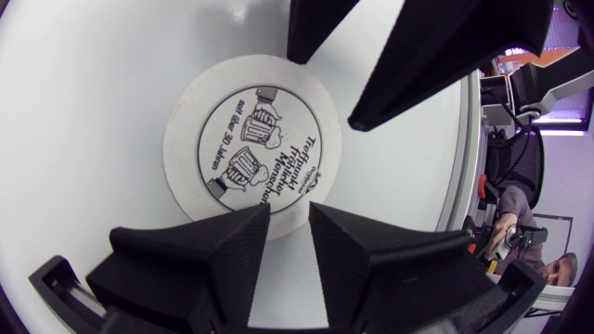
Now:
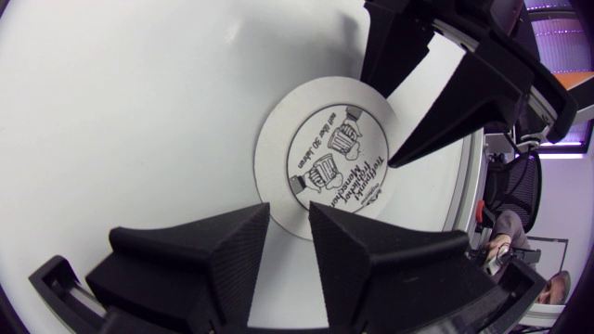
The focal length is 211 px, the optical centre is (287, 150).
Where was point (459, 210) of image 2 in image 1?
[460, 185]
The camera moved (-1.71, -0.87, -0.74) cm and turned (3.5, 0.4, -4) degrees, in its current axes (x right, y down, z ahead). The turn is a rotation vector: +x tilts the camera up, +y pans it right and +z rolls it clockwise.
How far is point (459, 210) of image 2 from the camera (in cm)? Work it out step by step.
Same point in image 1: (460, 185)
Lens distortion: too large to triangulate
Depth ≈ 22.0 cm
